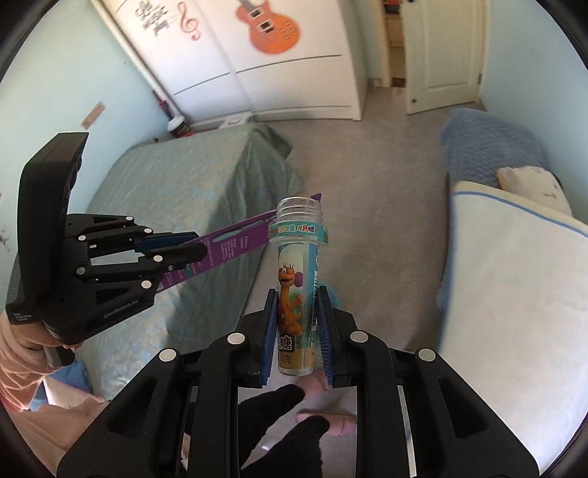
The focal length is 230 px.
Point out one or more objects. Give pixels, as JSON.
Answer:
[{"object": "clear candy tube", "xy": [298, 279]}]

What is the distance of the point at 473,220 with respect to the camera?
188 millimetres

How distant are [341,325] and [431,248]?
39.01 inches

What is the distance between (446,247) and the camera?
0.862 meters

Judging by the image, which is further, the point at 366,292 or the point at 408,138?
the point at 408,138

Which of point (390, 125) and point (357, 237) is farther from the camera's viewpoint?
point (390, 125)

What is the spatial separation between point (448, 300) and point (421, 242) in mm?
851

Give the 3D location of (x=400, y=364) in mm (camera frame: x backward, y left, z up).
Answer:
(-65, -37, -44)

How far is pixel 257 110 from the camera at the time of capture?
61.85 inches

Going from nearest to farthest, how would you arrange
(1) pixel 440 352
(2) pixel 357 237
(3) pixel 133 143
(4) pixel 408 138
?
(1) pixel 440 352
(2) pixel 357 237
(4) pixel 408 138
(3) pixel 133 143

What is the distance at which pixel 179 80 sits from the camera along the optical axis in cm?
136.3

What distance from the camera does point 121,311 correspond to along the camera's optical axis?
0.314 feet

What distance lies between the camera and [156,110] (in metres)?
1.596

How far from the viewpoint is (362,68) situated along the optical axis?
123.5 cm

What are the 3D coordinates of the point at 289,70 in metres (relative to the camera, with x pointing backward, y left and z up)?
(-1.159, 0.046, 1.099)

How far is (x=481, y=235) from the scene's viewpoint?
0.589 ft

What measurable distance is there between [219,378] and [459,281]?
0.695 feet

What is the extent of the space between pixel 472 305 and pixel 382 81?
6.457 feet
